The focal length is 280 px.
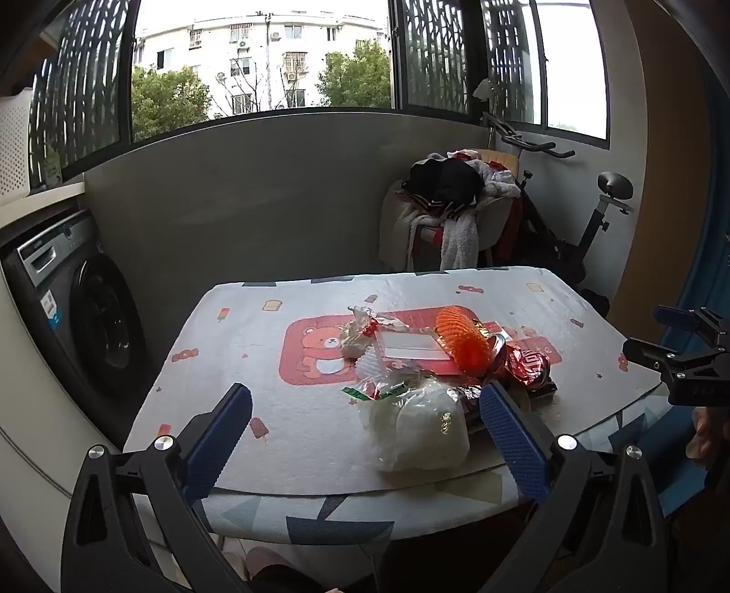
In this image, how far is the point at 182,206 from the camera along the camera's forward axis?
0.912 m

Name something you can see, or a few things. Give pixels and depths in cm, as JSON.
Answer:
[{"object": "bench", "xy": [237, 347], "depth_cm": 48.5}, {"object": "white plastic bag", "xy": [419, 424], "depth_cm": 27.4}]

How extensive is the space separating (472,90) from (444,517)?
2.363 metres

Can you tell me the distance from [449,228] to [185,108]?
1.326 m

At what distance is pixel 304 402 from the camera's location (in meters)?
0.386

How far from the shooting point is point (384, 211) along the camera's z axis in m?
1.392

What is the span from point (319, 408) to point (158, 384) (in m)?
0.309

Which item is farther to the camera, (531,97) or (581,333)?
(531,97)

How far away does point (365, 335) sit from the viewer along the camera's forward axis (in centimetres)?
45.5

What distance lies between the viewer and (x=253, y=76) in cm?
92.8

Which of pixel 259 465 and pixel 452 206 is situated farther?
pixel 452 206

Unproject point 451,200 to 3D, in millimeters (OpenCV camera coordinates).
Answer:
(359, -416, 1049)

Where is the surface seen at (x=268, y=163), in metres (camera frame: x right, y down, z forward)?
(-0.401, -0.592, 1.032)

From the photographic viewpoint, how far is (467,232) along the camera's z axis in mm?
1036

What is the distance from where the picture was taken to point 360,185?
4.299 ft

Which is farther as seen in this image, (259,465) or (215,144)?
(215,144)

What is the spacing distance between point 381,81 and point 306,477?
70.95 inches

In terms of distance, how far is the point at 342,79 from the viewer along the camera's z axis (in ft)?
3.786
